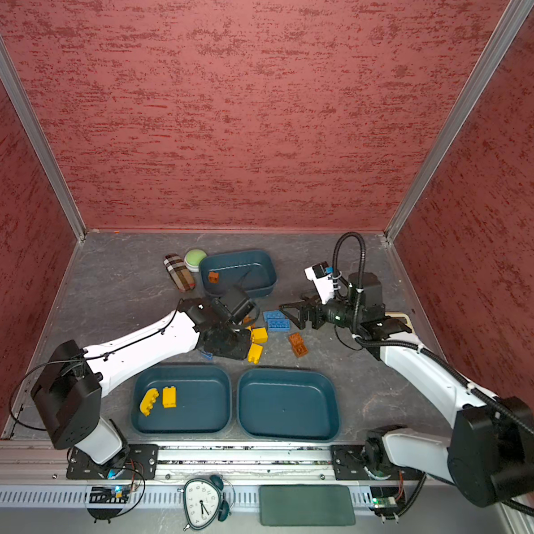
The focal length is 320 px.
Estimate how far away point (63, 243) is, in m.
1.166
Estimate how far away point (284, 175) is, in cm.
108.6
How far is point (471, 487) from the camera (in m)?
0.433
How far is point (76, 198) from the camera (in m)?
1.174
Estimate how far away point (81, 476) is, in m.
0.727
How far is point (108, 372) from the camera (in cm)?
44.8
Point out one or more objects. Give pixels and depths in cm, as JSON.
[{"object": "yellow brick", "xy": [147, 401], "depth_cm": 81.2}, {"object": "yellow brick", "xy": [170, 393], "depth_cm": 83.2}, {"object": "dark green pad", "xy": [280, 505], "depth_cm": 68.0}, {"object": "white analog clock", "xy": [201, 501], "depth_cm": 66.9}, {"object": "green round ball", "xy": [192, 259], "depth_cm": 112.2}, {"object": "brown brick", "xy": [298, 343], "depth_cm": 94.2}]
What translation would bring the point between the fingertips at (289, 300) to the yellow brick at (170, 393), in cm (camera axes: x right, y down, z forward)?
-30.8, 23.8, -0.5
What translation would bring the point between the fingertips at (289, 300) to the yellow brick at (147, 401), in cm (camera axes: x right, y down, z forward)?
-36.2, 25.0, -2.5
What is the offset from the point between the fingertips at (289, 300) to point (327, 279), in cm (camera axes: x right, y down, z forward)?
6.8, -6.0, -9.2
